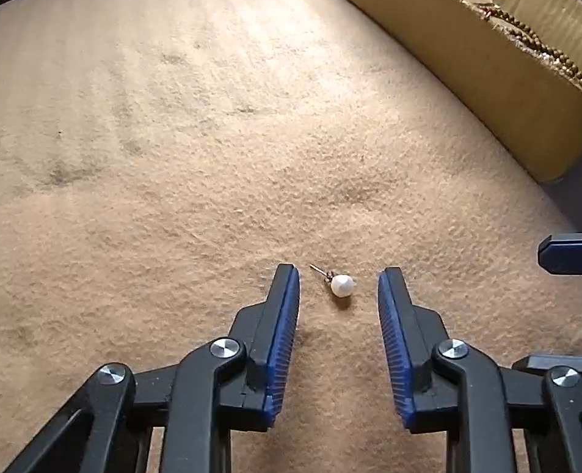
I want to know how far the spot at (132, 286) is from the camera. 13.8 cm
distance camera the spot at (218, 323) 13.5 cm
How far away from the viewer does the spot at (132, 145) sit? 16.9 cm
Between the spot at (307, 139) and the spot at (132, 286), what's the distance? 10.5 cm
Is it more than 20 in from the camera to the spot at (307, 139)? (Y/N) N
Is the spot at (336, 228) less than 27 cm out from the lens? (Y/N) Y
